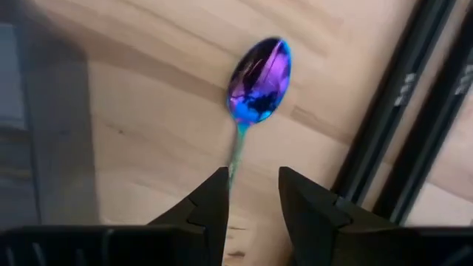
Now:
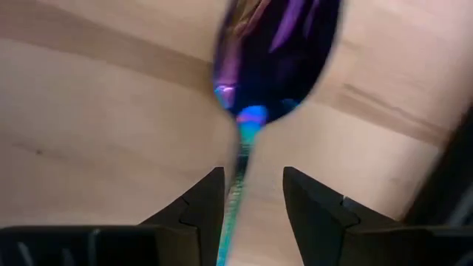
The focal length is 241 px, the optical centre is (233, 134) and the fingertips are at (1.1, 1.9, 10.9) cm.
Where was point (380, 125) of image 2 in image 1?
[315, 130]
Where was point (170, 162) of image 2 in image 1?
[195, 144]
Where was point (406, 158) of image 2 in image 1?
[330, 151]
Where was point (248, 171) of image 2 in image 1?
[241, 152]
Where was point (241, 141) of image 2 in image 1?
[238, 133]
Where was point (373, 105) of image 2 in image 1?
[311, 118]
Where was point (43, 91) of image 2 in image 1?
[129, 95]
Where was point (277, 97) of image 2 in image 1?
[261, 110]
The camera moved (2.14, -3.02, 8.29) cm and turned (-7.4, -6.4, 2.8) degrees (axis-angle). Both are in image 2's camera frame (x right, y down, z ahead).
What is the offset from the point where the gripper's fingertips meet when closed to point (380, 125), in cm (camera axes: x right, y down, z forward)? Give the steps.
In image 1: (315, 130)
Lens distortion: small
Without the rotation = (315, 130) rotated by (7.4, 6.4, -2.8) degrees = (346, 93)
Disparity in x = 346 − 380 = -34 px
Pixels from centre = 346 − 233 = 113 px
Depth = (focal length × move right − pixels from centre × move ahead) ÷ disparity = (241 × 2.14 − 113 × 8.29) ÷ (-34) = (515.74 − 936.77) ÷ (-34) = -421.03 ÷ (-34) = 12.4 cm
Right of the camera = (x − centre x) × depth ÷ focal length = (380 − 233) × 12.4 ÷ 241 = 7.6 cm
Down from the camera = (y − centre y) × depth ÷ focal length = (125 − 134) × 12.4 ÷ 241 = -0.5 cm
Offset = (right, down, depth) − fingertips = (7.6, -0.5, 12.4) − (1.1, 1.9, 10.9) = (6.5, -2.4, 1.5) cm
Between the fingers? no
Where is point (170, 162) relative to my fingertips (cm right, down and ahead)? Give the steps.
In image 1: (195, 144)
Lens distortion: small
Without the rotation = (195, 144) rotated by (7.4, 6.4, -2.8) degrees = (222, 114)
Disparity in x = 222 − 170 = 52 px
Pixels from centre = 222 − 233 = -11 px
Depth = (focal length × move right − pixels from centre × move ahead) ÷ disparity = (241 × 2.14 − (-11) × 8.29) ÷ 52 = (515.74 − (-91.19)) ÷ 52 = 606.93 ÷ 52 = 11.7 cm
Right of the camera = (x − centre x) × depth ÷ focal length = (170 − 233) × 11.7 ÷ 241 = -3.1 cm
Down from the camera = (y − centre y) × depth ÷ focal length = (162 − 134) × 11.7 ÷ 241 = 1.4 cm
Offset = (right, down, depth) − fingertips = (-3.1, 1.4, 11.7) − (1.1, 1.9, 10.9) = (-4.2, -0.5, 0.8) cm
Between the fingers? maybe
